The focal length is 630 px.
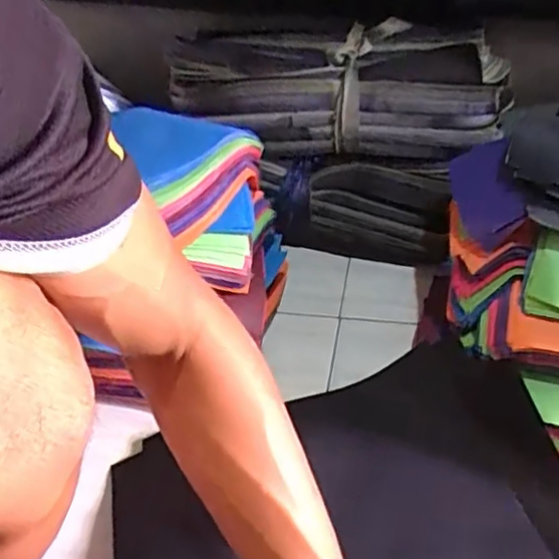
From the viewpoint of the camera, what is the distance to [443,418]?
0.613 metres

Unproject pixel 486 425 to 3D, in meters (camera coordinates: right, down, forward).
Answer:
(0.199, 0.140, 0.597)

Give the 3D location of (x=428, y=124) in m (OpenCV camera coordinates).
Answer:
(0.185, -0.192, 0.780)

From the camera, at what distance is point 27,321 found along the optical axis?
0.195m

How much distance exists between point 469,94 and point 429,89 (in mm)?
49

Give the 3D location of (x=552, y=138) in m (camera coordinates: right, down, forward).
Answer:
(0.278, -0.143, 0.630)

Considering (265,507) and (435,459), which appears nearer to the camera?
(265,507)

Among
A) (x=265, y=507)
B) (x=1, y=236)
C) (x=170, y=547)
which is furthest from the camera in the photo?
(x=170, y=547)

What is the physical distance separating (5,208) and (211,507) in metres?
0.258

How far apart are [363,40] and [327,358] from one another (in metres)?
0.428

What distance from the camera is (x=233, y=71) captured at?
0.835 m

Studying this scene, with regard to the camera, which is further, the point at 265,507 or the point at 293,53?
the point at 293,53

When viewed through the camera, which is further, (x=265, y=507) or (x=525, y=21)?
(x=525, y=21)

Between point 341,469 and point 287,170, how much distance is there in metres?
0.404

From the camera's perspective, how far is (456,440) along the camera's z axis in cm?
60.0

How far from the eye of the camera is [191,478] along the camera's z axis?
1.258 ft

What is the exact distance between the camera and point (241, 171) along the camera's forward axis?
0.647 metres

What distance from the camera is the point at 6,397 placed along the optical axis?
187 mm

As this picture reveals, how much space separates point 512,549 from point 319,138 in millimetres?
523

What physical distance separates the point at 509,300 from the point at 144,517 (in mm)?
389

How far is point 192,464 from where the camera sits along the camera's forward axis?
378 millimetres

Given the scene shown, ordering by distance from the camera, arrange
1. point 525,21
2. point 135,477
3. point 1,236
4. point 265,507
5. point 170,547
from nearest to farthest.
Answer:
point 1,236 < point 265,507 < point 170,547 < point 135,477 < point 525,21

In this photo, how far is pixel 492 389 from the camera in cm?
60.7
